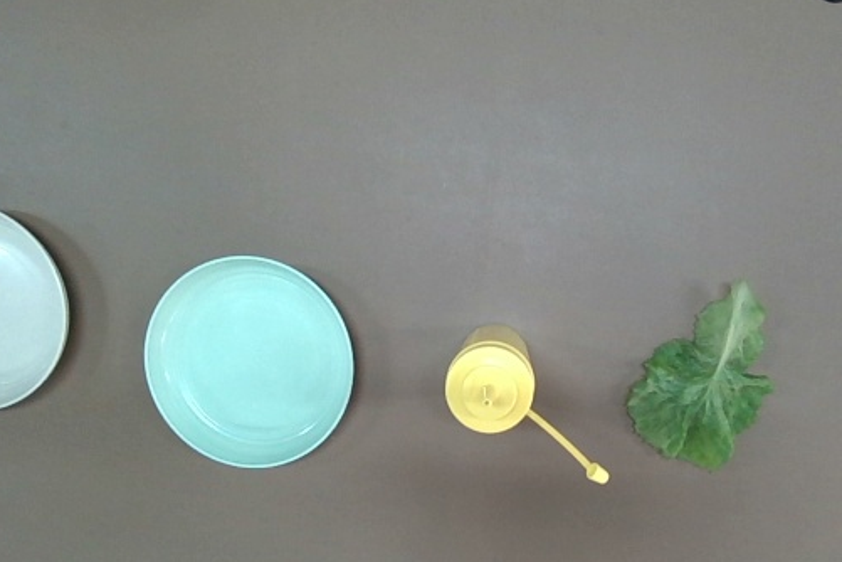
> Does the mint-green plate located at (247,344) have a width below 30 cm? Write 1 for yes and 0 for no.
1
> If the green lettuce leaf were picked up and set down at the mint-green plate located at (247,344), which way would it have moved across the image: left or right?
left
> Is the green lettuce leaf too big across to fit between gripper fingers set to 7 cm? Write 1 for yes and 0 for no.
1
